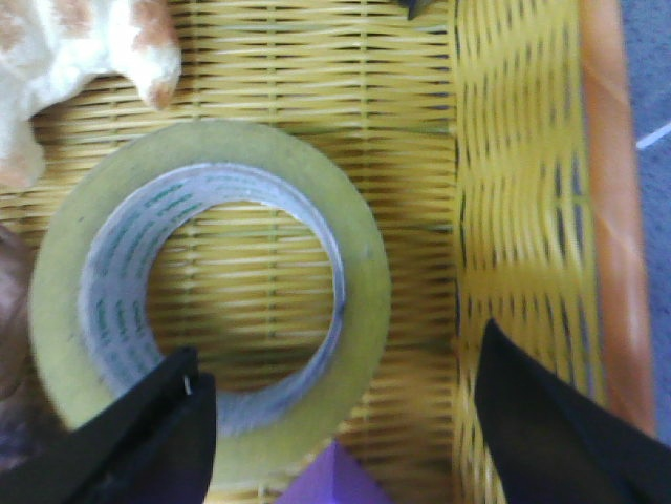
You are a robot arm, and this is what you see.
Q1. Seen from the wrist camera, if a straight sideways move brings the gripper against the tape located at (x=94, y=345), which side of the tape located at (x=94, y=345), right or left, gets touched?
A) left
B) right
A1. B) right

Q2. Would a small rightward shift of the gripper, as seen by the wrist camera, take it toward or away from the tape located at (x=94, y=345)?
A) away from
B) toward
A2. A) away from

